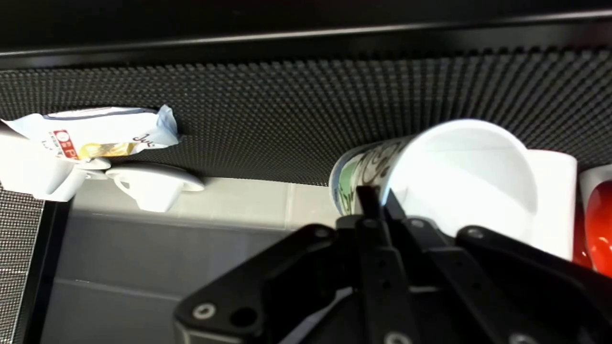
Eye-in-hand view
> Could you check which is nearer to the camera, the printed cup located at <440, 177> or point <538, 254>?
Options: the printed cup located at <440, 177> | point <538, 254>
point <538, 254>
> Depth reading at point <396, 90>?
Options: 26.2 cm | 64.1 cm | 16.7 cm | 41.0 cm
16.7 cm
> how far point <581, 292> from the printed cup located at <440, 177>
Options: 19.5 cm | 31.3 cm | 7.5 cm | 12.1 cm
12.1 cm
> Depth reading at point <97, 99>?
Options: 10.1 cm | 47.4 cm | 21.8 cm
21.8 cm
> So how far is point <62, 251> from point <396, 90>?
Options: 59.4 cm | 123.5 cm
59.4 cm
